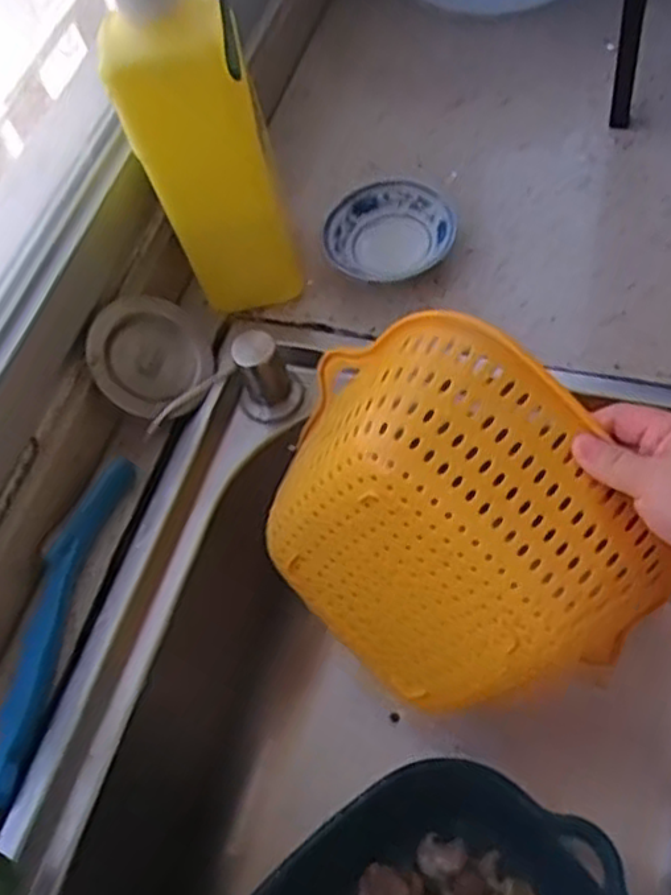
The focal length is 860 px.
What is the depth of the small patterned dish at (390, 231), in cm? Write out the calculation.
Edges: (322, 231), (456, 231)
Physical size ≈ 10.1 cm
Size in pixels = 456 - 322 = 134 px
Depth = focal length · physical size / size in pixels = 860 · 10.1 / 134 = 64.8 cm
